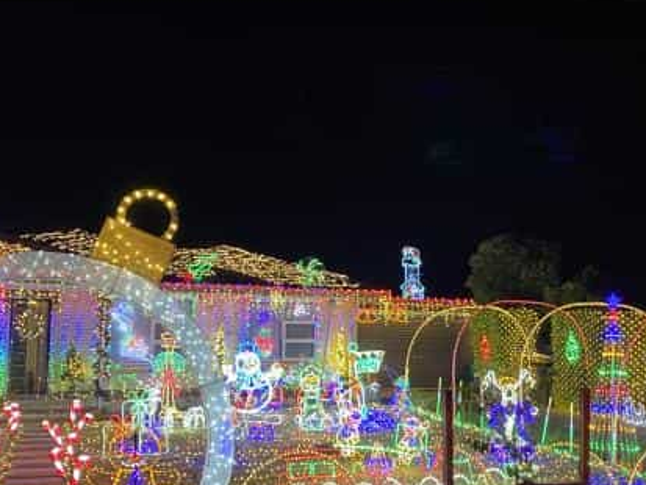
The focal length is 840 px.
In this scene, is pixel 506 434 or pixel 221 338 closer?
pixel 506 434

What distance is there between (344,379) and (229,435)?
9728 millimetres

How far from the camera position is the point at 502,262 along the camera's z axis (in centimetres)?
2232

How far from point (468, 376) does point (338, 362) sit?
17.2 feet

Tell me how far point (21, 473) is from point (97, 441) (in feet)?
9.88

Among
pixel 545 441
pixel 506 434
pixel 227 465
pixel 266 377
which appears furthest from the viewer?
pixel 266 377

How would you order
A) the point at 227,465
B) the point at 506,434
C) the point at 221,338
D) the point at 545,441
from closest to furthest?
1. the point at 227,465
2. the point at 506,434
3. the point at 545,441
4. the point at 221,338

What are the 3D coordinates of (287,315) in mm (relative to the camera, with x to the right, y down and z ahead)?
(-809, 1669, 19221)

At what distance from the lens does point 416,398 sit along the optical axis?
2047cm

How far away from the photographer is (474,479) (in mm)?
9944

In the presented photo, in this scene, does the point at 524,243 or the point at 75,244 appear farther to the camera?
the point at 524,243

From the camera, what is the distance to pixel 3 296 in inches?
666

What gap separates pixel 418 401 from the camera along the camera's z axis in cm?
1984

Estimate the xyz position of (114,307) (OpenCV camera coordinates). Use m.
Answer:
(-4.30, 1.36, 17.82)

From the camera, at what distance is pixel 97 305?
57.9 ft

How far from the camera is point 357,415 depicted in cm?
1361

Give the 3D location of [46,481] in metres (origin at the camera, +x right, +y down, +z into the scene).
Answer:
(-3.09, 2.68, 9.61)

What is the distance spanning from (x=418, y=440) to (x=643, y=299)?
20.9 m

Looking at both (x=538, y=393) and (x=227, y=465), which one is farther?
(x=538, y=393)

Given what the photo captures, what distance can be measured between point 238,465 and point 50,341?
774 cm

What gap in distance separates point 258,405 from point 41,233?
22.0 ft

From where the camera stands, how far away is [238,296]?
1852 cm

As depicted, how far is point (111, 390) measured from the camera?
57.5 feet
